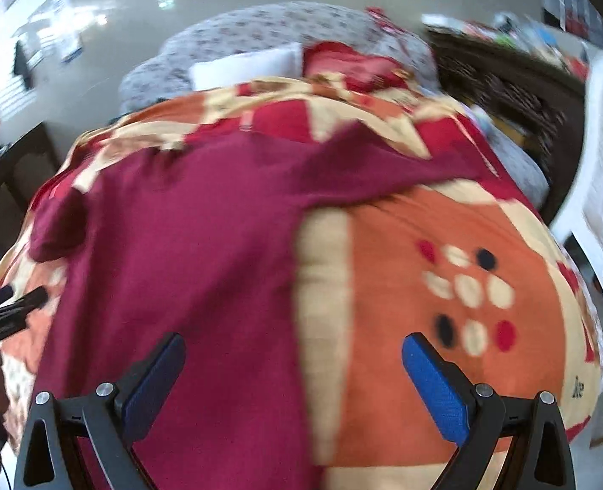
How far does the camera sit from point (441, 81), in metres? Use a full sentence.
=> The camera is separated from point (441, 81) by 0.974 m.
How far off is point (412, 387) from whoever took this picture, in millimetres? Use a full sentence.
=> Looking through the camera, point (412, 387) is about 161 mm away.
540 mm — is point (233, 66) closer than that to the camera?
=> No.
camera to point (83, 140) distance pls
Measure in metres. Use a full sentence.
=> Relative to the camera, point (83, 140) sits at a depth of 0.497 m.
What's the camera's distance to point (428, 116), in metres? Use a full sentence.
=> From where the picture was taken, point (428, 116) is about 0.483 m away.
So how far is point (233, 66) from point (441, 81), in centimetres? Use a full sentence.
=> The segment joining point (233, 66) and point (441, 81) has a length of 97.9 cm.
